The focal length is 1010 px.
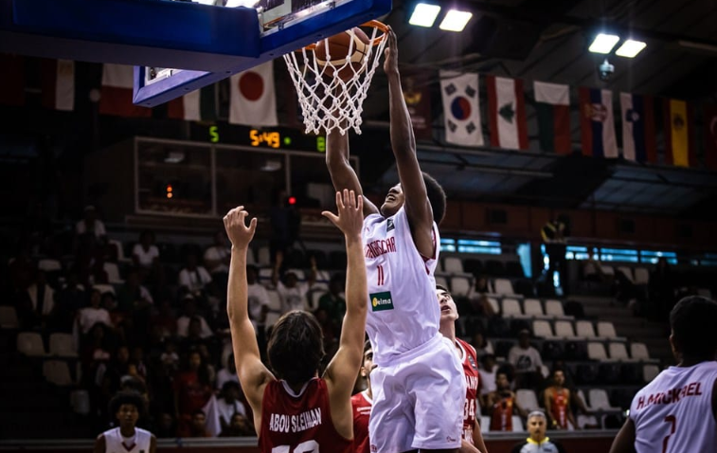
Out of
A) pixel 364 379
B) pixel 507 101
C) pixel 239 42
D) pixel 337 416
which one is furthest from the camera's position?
pixel 507 101

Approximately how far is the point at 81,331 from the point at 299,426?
9969 millimetres

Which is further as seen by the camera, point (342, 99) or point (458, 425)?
point (342, 99)

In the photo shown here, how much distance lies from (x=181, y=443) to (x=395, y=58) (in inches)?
267

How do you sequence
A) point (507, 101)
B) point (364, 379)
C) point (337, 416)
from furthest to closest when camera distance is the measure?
point (507, 101) > point (364, 379) > point (337, 416)

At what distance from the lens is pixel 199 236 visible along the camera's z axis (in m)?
19.3

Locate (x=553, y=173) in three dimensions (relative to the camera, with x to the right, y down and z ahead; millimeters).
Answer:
(5070, -1366, 26120)

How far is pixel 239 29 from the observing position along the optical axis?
4.55 metres

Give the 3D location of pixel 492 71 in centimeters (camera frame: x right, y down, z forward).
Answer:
(271, -314, 2038)

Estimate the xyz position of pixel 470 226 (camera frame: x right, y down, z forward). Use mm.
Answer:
(2847, -12, 25605)

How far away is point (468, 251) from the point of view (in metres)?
24.5

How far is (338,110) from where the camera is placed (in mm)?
5732

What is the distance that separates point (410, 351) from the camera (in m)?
5.01

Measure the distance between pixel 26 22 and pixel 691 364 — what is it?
9.84 ft

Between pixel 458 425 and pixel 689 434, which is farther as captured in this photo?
pixel 458 425

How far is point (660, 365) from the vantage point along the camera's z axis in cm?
1869

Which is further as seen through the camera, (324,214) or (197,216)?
(197,216)

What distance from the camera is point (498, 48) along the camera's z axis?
16.5 meters

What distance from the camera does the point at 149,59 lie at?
448cm

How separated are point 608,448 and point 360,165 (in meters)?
10.9

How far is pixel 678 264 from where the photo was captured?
86.0 feet

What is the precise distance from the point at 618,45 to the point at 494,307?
509cm

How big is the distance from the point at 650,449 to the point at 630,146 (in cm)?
1487
